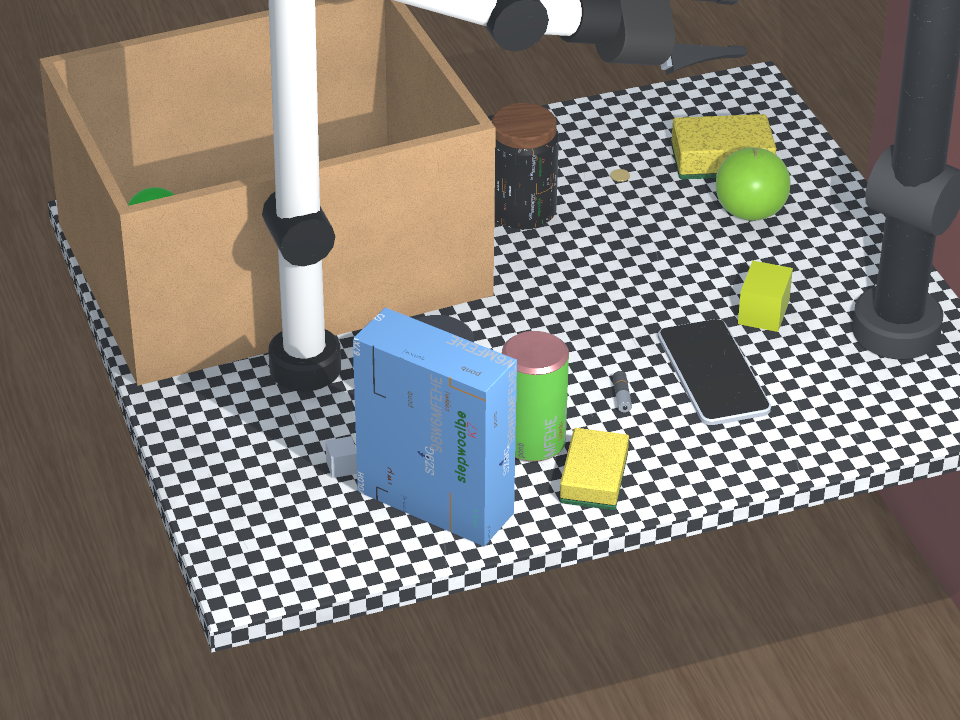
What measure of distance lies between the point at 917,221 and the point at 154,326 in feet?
2.56

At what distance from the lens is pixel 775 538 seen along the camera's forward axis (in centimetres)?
348.0

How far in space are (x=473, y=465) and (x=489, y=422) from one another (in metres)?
0.06

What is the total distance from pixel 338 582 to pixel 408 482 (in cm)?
12.3

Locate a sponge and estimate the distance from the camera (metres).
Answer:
(716, 141), 2.984 metres

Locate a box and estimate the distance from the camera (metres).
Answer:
(435, 425), 2.463 metres

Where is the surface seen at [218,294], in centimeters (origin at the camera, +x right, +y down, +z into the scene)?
(-26.8, -6.7, 267.5)

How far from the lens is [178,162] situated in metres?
2.92

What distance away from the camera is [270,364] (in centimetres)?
270.3

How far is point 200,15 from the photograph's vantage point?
4.46 m

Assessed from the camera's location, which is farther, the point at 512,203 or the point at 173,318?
the point at 512,203

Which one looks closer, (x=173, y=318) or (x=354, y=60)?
(x=173, y=318)

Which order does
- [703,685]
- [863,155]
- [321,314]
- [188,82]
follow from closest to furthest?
[321,314] < [188,82] < [703,685] < [863,155]

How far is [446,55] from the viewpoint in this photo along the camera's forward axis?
4372 mm

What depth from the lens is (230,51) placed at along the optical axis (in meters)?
2.85

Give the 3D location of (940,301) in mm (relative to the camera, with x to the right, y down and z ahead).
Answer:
(498, -63, 2823)

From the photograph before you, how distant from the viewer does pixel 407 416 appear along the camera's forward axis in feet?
8.13

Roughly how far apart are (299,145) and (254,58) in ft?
1.25

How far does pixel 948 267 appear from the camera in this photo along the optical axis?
10.491 ft
